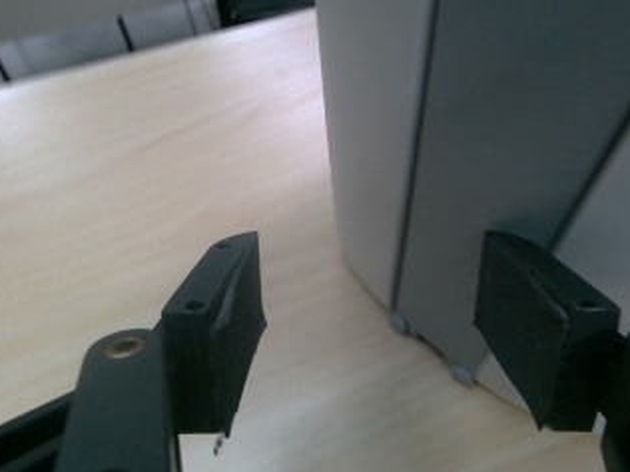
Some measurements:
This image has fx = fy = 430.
Prompt: I'd like the distance from the camera to the surface at (x=561, y=275). Use centimeters.
Response: 7.7

Prompt: Report the depth value at the surface at (x=385, y=369). Use centimeters.
Response: 17.0

Prompt: Next, the distance between the surface at (x=240, y=325) and the surface at (x=369, y=401). Use centimeters.
Response: 9.6

Prompt: How far from the camera would you say the surface at (x=274, y=309) is, in centimeters?
Response: 18.9

Prompt: the surface at (x=335, y=281) vs the surface at (x=240, y=325), which is further away
Response: surface at (x=335, y=281)

Prompt: What distance separates the surface at (x=369, y=401) from the camera, in centimeters?
Response: 16.3

